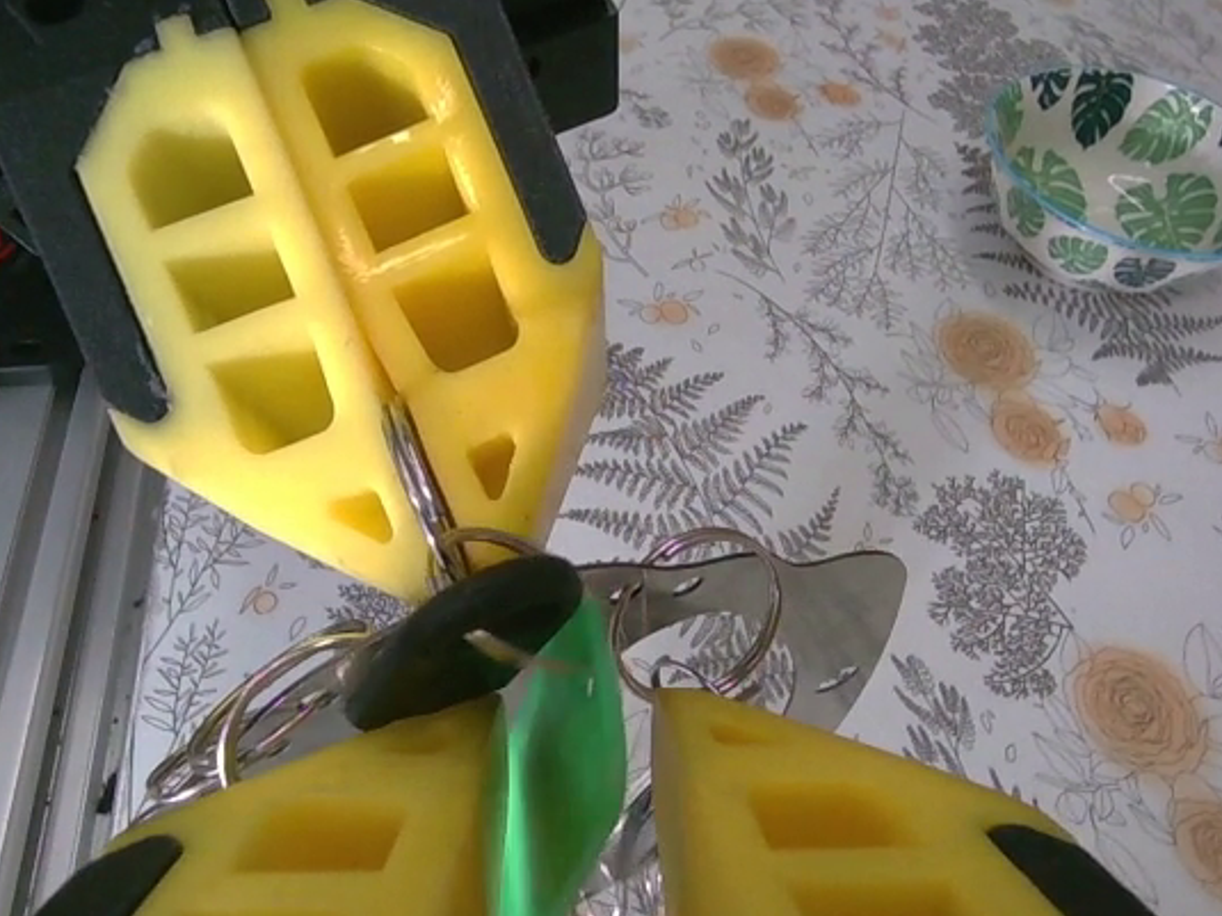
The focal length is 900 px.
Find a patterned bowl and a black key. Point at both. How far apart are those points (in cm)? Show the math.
Patterned bowl: at (1136, 188), depth ≈ 40.6 cm
Black key: at (423, 670), depth ≈ 7.8 cm
Offset across the image ≈ 29.8 cm
Depth offset = 40.6 − 7.8 = 32.8 cm
Total distance = √(offset across the image² + depth offset²) = √(29.8² + 32.8²) = 44.3 cm
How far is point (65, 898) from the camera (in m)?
0.058
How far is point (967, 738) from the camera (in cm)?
27.1
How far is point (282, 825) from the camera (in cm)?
6.8
